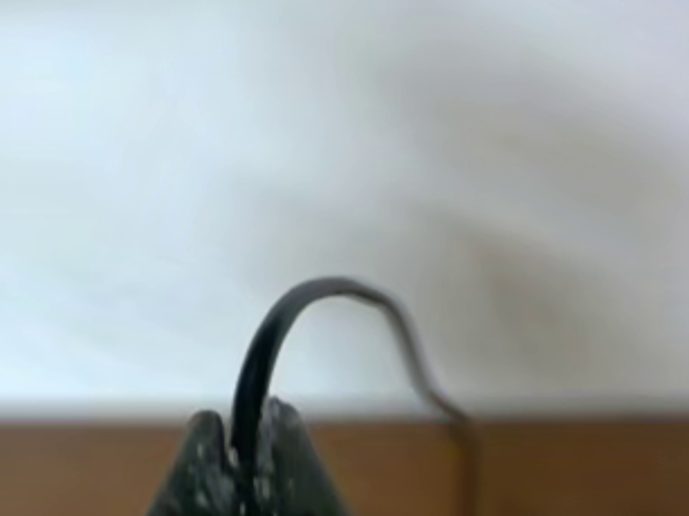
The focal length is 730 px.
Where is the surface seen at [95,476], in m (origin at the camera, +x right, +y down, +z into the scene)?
(-0.175, 0.154, 0.499)

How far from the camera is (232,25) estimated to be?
259mm

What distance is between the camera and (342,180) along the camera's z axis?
330mm

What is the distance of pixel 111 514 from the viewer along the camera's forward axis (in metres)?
0.484

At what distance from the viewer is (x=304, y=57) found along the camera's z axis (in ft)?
0.895

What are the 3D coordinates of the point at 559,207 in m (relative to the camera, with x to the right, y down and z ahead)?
(0.099, -0.024, 0.360)

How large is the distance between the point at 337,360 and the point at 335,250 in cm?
11.7

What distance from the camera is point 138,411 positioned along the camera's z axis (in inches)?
20.11

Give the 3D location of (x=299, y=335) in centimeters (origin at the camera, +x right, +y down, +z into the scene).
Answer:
(-2.8, 4.6, 44.4)

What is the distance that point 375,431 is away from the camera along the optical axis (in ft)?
1.701

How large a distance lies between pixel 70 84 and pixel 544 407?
0.386m

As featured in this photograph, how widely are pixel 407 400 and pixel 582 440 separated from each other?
11.5 cm

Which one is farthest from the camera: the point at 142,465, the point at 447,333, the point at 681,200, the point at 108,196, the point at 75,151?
the point at 142,465

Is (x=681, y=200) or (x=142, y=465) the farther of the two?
(x=142, y=465)

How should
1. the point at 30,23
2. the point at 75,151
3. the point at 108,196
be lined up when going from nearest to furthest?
the point at 30,23, the point at 75,151, the point at 108,196

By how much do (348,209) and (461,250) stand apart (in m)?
0.067

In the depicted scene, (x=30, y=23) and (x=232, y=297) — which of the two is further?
(x=232, y=297)

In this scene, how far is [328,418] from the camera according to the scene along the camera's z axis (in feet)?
1.719

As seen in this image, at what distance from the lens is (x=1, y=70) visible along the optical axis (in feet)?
0.865

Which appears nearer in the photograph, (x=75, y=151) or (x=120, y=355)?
(x=75, y=151)

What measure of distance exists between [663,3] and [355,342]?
24.9cm

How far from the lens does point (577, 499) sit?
1.614ft

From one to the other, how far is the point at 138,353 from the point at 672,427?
350 millimetres
